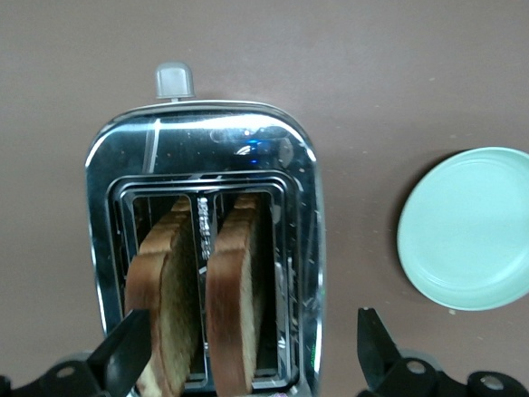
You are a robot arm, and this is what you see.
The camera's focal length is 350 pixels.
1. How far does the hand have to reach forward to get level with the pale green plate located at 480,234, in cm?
25.7cm from the fingertips.
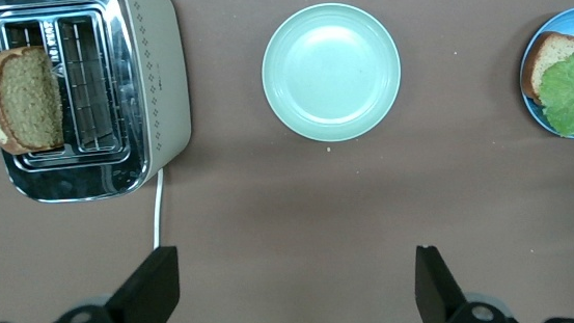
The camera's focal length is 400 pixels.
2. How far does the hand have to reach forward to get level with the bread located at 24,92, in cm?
23.1cm from the fingertips.
